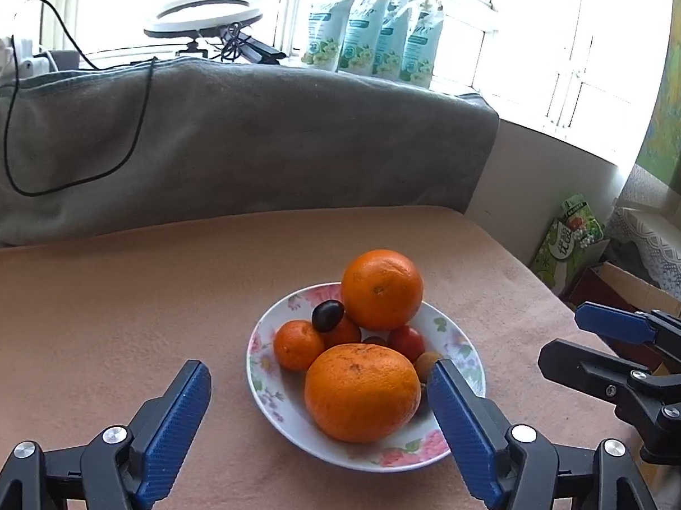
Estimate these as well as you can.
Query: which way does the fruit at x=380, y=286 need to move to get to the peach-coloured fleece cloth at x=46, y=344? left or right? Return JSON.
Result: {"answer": "left"}
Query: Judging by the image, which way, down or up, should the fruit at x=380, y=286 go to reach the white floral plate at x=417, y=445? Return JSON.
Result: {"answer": "down"}
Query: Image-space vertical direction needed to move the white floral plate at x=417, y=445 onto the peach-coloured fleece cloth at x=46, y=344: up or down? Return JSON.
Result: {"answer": "up"}
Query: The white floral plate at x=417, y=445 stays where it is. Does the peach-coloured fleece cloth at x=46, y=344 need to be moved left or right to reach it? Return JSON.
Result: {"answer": "right"}
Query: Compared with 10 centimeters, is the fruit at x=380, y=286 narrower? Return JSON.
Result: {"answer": true}
